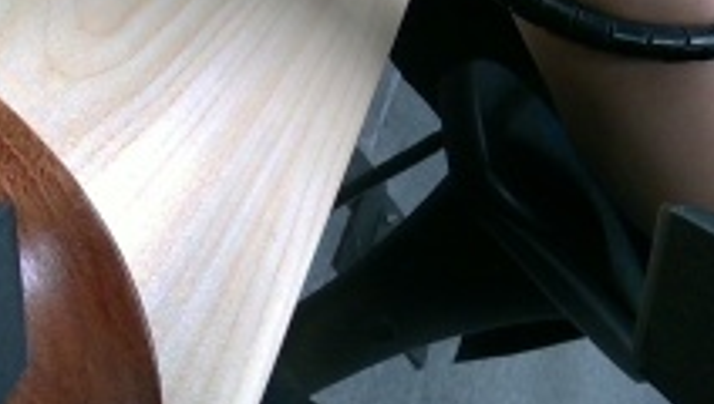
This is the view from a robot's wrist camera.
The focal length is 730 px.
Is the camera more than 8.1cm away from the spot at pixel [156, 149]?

Yes

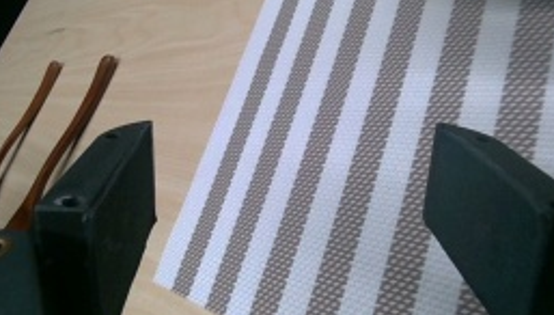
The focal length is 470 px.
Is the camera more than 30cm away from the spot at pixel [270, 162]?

No

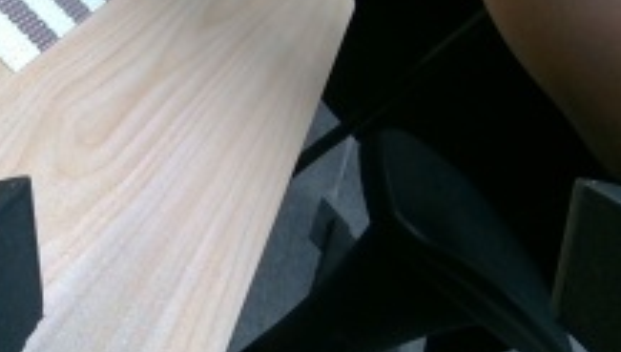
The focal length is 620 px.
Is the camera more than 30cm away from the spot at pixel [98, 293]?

No

